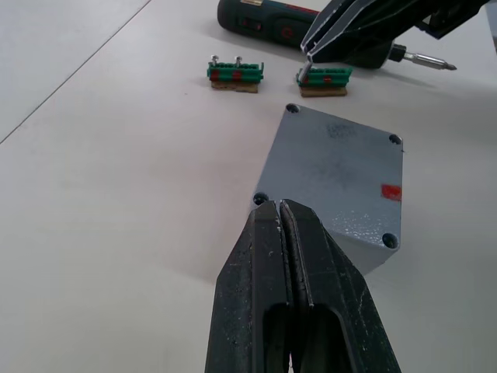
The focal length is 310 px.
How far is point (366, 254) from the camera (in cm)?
14.0
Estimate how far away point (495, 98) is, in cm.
29.5
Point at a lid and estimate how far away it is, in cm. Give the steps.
Position in the image: (334, 166)
Edge pixels: (265, 161), (401, 212)
Size in the image = sqrt((401 - 265)**2 + (212 - 161)**2) = 145 px
Actual size ~ 6.9 cm
Distance from the camera = focal length * actual size / size in the image = 310 * 6.9 / 145 = 14.8 cm
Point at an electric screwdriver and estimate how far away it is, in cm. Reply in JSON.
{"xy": [264, 23], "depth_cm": 27.5}
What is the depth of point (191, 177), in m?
0.21
